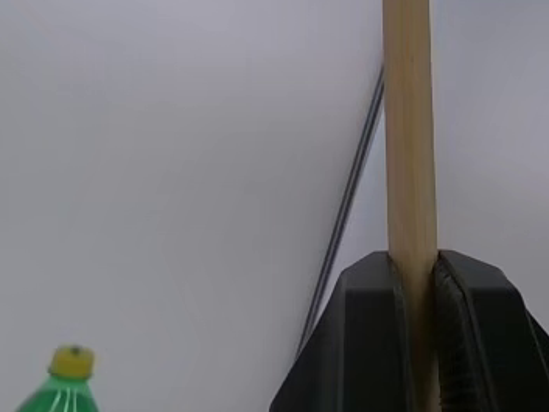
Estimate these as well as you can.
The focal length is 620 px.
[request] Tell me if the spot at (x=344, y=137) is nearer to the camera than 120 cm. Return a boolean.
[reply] true
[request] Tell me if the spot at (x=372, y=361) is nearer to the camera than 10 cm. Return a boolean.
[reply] true
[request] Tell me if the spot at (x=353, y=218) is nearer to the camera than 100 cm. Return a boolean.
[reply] true
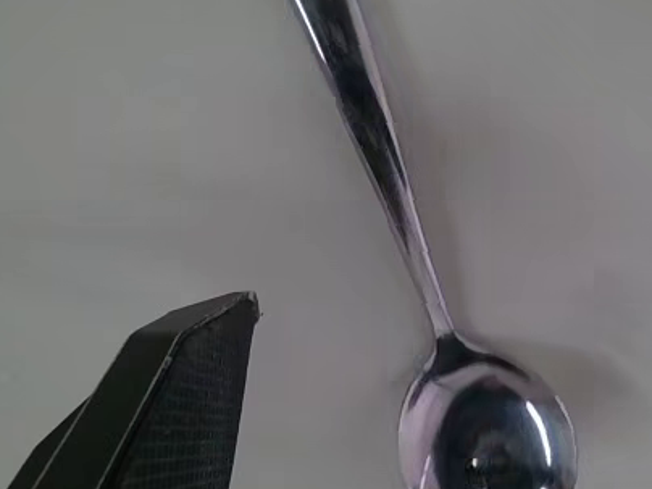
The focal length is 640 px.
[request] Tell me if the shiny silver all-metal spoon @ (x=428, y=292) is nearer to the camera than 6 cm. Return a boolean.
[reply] false
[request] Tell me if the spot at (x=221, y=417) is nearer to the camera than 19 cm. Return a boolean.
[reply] true
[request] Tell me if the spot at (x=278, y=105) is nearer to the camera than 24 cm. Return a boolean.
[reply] true
